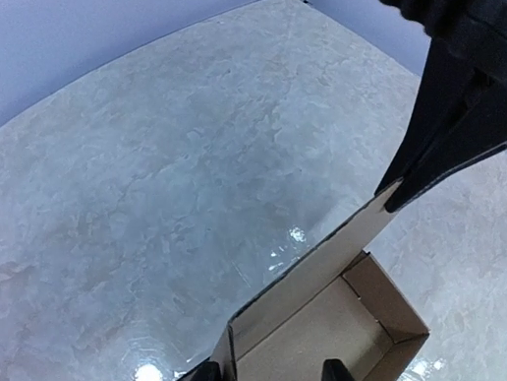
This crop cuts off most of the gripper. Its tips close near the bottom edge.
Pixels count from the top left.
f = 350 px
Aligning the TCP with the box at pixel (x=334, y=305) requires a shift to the right.
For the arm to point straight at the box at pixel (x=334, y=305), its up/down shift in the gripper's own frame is 14.6 centimeters down.
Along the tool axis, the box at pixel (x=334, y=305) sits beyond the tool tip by 18.5 centimeters.
